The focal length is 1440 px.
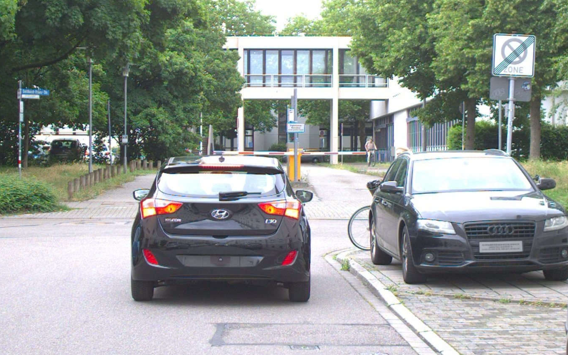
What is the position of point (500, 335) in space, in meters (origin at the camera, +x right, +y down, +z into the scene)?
(1.79, 1.30, 11.99)

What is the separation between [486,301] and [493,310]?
0.66 meters

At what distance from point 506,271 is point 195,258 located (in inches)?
135

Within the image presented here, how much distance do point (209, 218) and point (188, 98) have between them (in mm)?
54541

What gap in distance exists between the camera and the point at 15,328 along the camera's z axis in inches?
482

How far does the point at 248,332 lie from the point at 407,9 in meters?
46.5

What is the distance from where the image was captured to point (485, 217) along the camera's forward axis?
1495 cm

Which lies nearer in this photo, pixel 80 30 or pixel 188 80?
pixel 80 30

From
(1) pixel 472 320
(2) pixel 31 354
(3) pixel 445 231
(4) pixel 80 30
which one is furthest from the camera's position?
(4) pixel 80 30

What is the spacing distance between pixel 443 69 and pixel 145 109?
1420 cm

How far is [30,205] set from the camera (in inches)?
1342

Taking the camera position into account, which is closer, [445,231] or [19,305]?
[19,305]

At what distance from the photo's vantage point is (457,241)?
1493cm

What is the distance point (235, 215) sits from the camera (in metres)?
13.5

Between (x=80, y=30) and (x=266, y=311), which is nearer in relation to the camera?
(x=266, y=311)

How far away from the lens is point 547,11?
2044 inches

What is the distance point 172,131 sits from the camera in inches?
2601

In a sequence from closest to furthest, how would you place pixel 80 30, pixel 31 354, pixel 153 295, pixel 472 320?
pixel 31 354 < pixel 472 320 < pixel 153 295 < pixel 80 30

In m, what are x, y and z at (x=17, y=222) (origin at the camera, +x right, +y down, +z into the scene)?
(-5.45, 0.92, 29.28)

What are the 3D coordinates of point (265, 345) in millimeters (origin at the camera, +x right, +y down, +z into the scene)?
(-142, 1303, 11273)

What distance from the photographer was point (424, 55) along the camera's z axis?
5777 centimetres

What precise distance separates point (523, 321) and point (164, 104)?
5405cm

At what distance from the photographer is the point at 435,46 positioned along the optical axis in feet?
188
